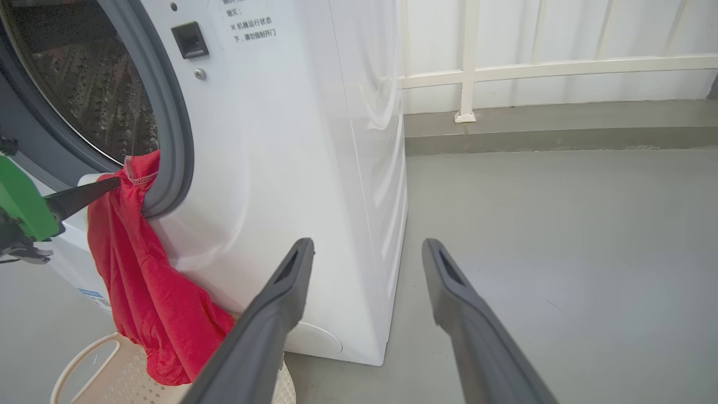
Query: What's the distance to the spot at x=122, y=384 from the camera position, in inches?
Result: 15.9 in.
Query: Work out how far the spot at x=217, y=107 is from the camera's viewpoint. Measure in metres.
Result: 0.219 m.
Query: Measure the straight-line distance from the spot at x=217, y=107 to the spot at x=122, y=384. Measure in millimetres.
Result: 461 mm.
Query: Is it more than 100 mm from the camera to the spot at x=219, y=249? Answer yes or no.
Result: Yes.
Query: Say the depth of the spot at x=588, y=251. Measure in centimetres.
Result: 55.5 cm.
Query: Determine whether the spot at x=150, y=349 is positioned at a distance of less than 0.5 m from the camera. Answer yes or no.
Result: Yes.
